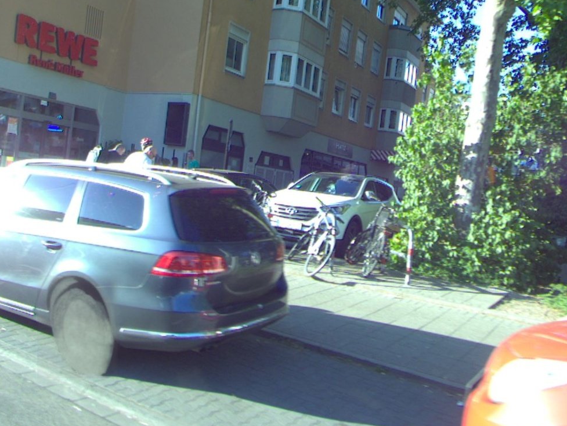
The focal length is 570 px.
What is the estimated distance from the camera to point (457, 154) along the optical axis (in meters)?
11.1

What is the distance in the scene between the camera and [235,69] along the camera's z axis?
20796mm

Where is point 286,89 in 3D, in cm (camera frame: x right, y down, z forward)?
(10, -449, 2156)

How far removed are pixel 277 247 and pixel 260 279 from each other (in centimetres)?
33

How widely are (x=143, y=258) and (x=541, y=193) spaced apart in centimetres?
1026

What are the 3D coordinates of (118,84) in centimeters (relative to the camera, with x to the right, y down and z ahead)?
(-568, -424, 1915)

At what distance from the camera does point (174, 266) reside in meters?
3.97

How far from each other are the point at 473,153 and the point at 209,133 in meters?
11.4

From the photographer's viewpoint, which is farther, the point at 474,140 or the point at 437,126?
the point at 437,126

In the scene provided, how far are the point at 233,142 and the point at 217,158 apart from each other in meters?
1.16

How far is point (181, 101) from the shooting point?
18.3 metres

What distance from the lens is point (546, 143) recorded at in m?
11.0

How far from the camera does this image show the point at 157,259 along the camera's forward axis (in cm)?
406

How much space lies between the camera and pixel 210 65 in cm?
1871

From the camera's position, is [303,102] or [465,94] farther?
[303,102]

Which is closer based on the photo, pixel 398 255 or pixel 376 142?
pixel 398 255

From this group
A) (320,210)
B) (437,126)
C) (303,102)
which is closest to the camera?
(320,210)

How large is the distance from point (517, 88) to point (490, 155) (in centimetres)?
175

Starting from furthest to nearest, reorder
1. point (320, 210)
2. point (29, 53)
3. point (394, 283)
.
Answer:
point (29, 53) → point (320, 210) → point (394, 283)

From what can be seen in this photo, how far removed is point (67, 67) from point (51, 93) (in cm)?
93

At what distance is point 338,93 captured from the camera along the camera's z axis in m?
28.1

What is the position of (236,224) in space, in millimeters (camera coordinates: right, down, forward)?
(-387, 86, 4639)

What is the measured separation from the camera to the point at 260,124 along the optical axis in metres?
21.8
